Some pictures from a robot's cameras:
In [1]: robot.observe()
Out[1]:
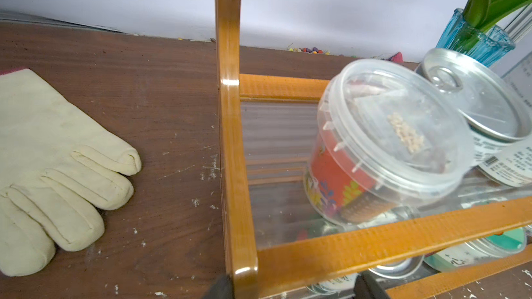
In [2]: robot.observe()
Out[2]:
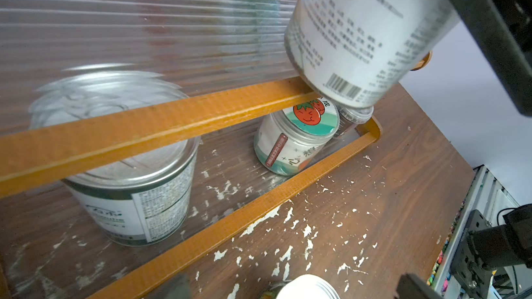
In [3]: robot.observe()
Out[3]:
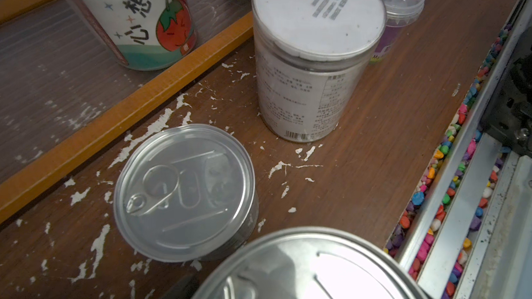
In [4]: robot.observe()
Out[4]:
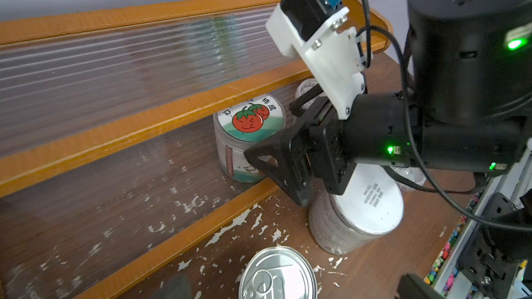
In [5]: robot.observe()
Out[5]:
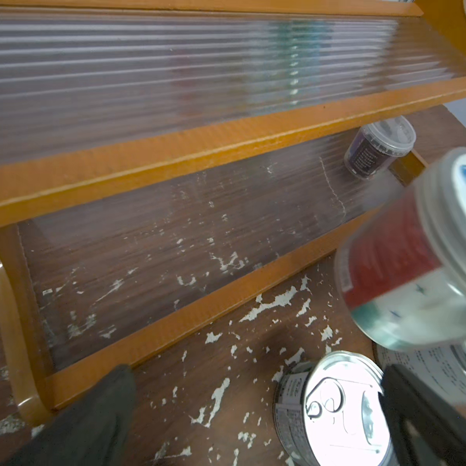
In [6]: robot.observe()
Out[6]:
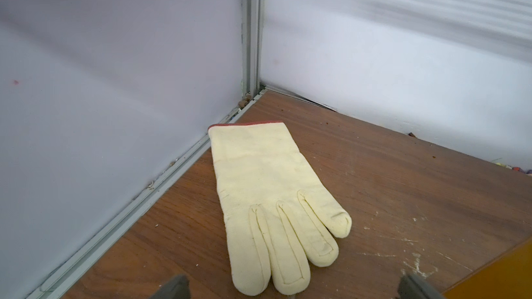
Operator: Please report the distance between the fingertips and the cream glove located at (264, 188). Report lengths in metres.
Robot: 0.185 m
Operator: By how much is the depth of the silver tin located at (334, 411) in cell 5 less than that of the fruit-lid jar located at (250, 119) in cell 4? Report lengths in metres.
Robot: 0.074 m
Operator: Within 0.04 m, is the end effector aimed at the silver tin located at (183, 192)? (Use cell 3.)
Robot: no
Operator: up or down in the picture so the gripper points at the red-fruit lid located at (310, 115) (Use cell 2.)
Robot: up
